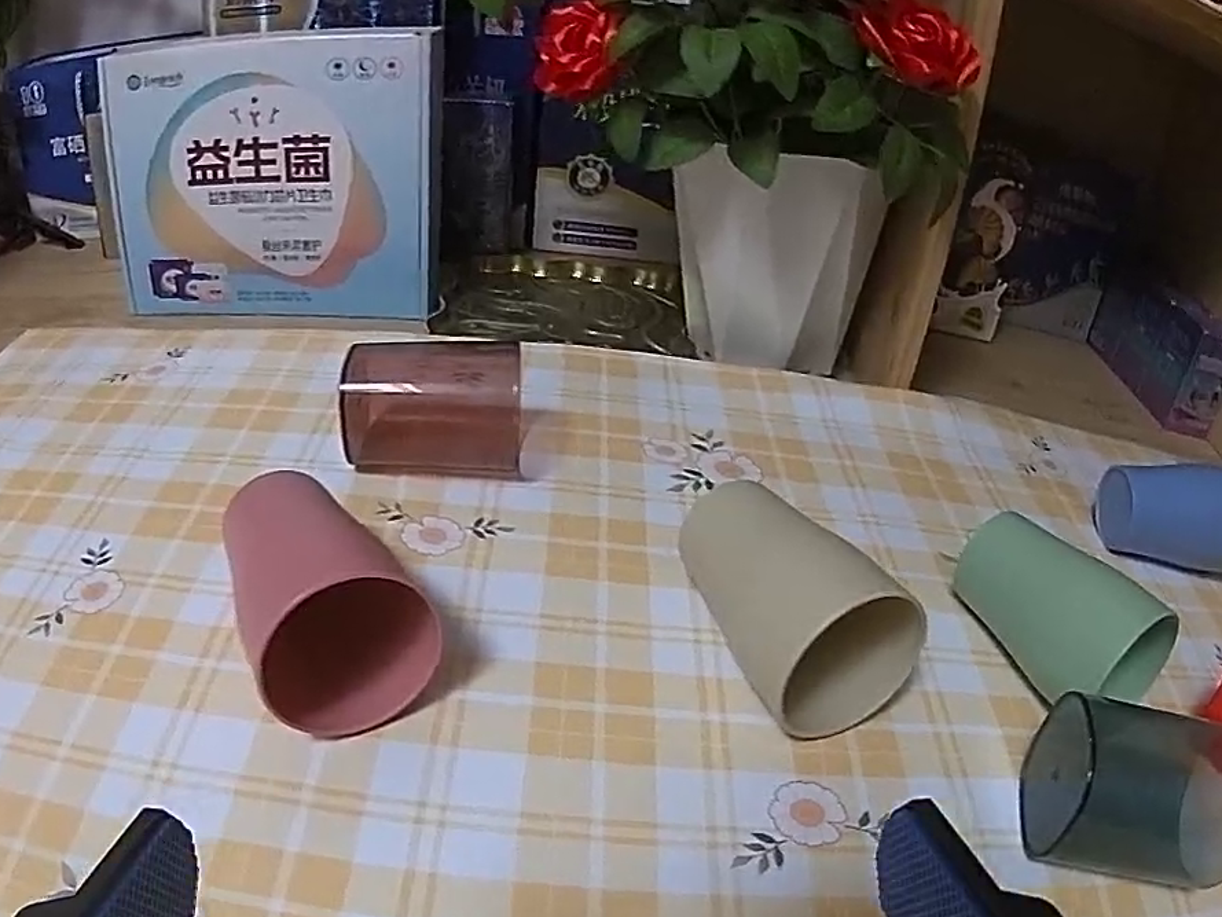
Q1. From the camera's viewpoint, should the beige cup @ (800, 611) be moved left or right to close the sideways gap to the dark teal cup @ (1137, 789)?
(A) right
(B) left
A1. (A)

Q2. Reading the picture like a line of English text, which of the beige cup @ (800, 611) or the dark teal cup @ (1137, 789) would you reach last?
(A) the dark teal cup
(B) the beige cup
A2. (A)

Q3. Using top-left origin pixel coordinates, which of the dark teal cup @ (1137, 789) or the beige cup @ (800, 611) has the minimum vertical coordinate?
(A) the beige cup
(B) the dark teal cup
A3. (A)

